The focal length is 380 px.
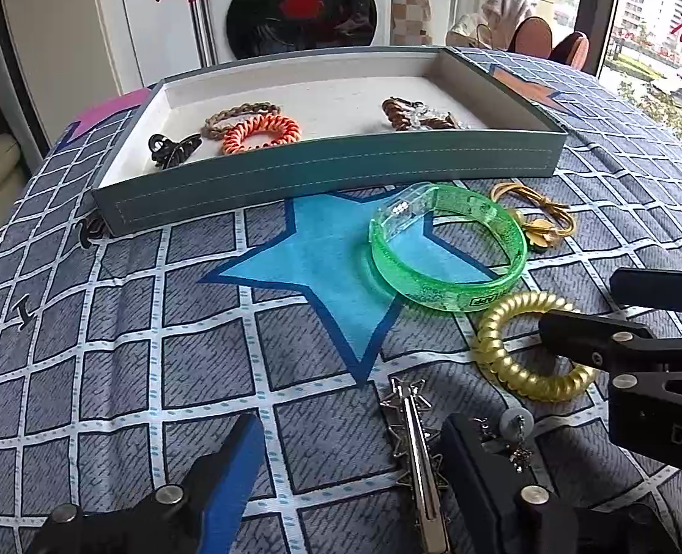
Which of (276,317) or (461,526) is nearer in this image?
(461,526)

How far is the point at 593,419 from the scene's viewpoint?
0.382ft

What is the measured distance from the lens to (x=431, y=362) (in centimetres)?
13.3

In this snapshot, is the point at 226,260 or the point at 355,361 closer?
the point at 355,361

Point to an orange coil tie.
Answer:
(261,131)

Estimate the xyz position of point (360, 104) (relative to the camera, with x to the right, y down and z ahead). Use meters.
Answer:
(0.015, -0.145, 0.294)

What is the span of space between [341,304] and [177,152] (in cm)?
16.3

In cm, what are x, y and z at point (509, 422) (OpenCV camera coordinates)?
(5.8, 4.8, 11.2)

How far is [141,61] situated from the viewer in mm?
986

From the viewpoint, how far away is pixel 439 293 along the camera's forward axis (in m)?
0.147

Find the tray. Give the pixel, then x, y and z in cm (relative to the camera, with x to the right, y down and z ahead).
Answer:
(322, 175), at (-1.0, -5.6, 20.1)

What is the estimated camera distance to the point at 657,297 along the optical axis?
0.130 m

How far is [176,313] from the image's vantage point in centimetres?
15.8

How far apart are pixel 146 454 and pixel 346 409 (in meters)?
0.076

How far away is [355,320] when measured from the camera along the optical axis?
151 millimetres

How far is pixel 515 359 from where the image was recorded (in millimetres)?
137

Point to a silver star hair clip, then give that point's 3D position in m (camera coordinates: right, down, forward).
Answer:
[418, 474], at (0.024, 0.061, 0.104)

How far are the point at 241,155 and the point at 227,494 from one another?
15.6cm

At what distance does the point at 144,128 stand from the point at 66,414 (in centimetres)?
22.8

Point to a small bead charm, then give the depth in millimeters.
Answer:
[519,426], 109 millimeters

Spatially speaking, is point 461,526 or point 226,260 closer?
point 461,526
